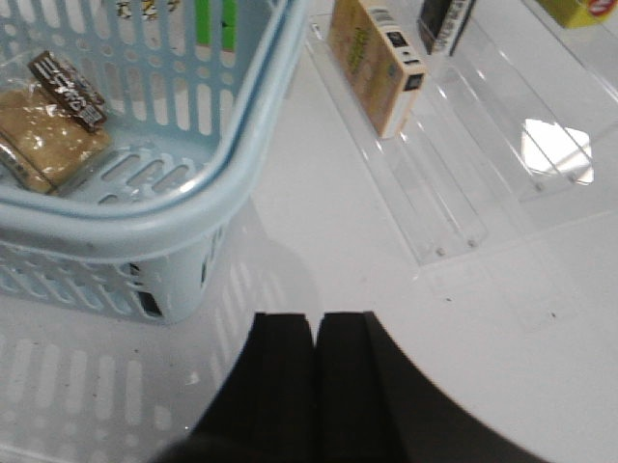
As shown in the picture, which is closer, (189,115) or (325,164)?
(189,115)

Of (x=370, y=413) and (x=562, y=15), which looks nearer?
(x=370, y=413)

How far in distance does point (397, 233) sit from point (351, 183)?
65 mm

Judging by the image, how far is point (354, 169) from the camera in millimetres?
454

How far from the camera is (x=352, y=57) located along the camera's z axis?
486 millimetres

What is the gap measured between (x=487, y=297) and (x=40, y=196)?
0.338 m

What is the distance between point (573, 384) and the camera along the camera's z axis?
0.364 metres

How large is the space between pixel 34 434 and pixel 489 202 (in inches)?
16.01

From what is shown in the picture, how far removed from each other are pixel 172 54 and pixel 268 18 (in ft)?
0.319

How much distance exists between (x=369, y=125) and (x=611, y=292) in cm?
26.4

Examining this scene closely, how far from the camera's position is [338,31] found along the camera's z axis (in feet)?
1.656

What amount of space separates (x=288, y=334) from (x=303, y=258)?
0.962 ft

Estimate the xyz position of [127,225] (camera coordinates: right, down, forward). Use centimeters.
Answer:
(-6.6, 0.2, 17.8)

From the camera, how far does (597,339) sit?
15.25 inches

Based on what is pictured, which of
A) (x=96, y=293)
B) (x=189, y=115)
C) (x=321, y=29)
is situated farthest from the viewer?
(x=321, y=29)

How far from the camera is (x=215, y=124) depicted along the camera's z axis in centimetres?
40.7

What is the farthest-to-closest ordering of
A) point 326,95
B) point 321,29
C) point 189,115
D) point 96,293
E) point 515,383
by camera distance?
point 321,29
point 326,95
point 189,115
point 515,383
point 96,293

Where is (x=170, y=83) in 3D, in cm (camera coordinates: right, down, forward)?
(-10.8, -10.9, 38.0)

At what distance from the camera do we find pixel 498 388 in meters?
0.356

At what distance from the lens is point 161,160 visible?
42.5cm

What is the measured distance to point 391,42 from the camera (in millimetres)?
423

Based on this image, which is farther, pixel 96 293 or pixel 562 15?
pixel 562 15

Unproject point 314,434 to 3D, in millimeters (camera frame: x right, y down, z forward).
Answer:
(1, 33, 74)
